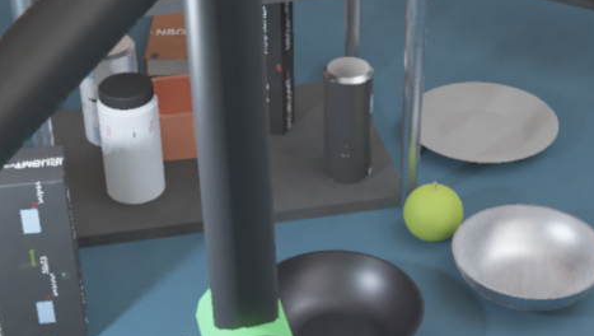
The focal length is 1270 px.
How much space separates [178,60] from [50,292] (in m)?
0.530

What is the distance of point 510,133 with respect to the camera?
151.0 cm

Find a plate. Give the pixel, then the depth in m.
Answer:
(486, 122), 1.530 m

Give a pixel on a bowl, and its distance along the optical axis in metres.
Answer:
(529, 256), 1.311 metres

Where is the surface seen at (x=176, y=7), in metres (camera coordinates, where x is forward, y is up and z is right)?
(1.209, 0.152, -0.114)

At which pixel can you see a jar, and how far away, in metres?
(130, 138), 1.323 metres

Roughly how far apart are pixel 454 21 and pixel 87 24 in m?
1.091

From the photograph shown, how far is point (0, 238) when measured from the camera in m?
1.129

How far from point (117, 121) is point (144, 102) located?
0.111ft

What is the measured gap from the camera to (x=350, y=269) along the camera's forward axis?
1.256 meters

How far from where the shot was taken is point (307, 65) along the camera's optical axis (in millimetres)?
1659

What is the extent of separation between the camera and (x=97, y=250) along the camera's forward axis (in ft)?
4.384

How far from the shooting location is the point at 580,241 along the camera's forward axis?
129.4 centimetres

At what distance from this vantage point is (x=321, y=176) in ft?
4.656

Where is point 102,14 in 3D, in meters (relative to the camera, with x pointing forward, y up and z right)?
(0.730, 0.088, -0.111)

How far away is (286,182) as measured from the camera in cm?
141.0
